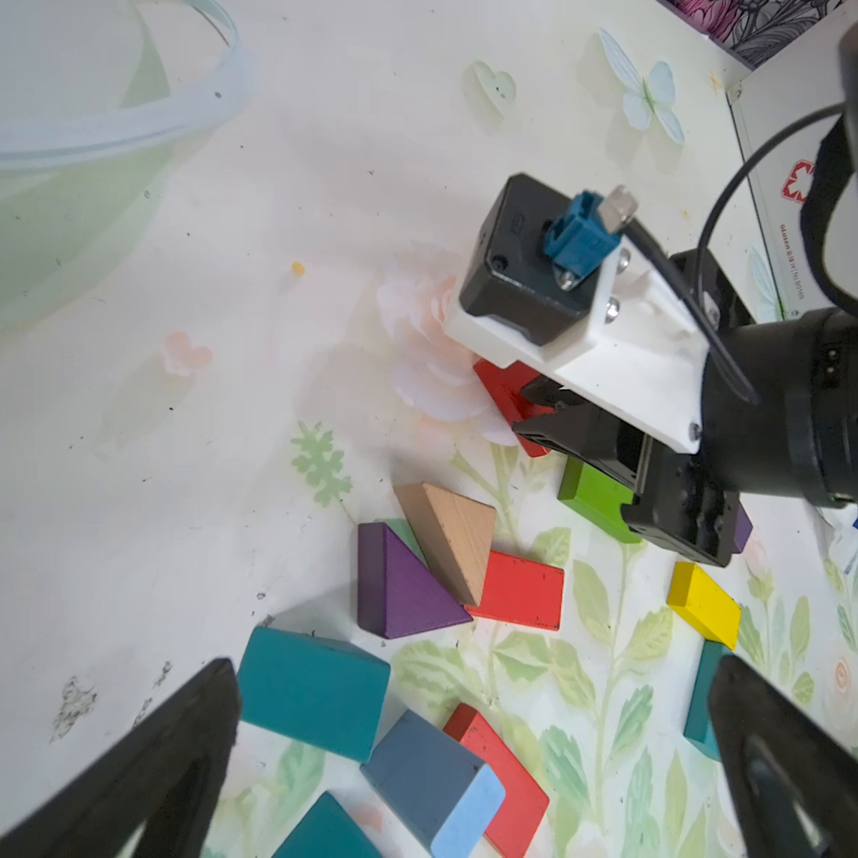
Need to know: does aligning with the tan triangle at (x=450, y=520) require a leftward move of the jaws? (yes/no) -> Yes
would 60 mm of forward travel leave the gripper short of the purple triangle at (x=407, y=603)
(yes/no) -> Yes
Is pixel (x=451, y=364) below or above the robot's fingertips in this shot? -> Above
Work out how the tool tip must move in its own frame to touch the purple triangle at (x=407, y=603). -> 29 mm to the left, 61 mm down, 77 mm forward
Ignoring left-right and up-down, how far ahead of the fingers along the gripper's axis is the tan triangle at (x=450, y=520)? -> 106 mm
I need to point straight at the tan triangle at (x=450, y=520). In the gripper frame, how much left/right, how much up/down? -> 13 mm to the left, 45 mm down
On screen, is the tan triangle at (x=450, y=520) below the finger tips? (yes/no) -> No
